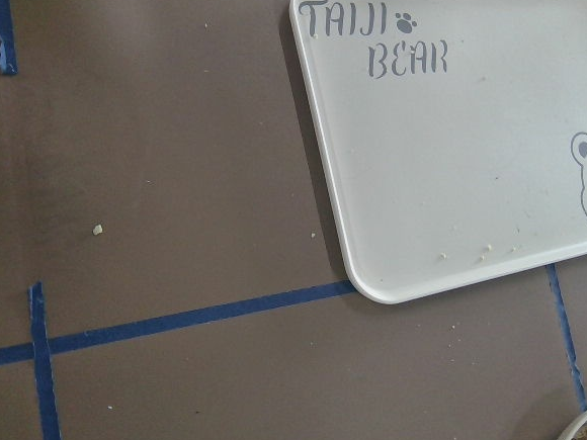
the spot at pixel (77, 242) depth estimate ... 11.9 in
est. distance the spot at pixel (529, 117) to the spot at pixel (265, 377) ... 13.0 in
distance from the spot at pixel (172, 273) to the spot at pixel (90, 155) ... 3.7 in
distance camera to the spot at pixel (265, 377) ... 12.7 in
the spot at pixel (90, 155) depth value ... 12.3 in
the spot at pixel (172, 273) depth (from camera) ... 12.4 in
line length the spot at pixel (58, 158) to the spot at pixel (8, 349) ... 4.8 in
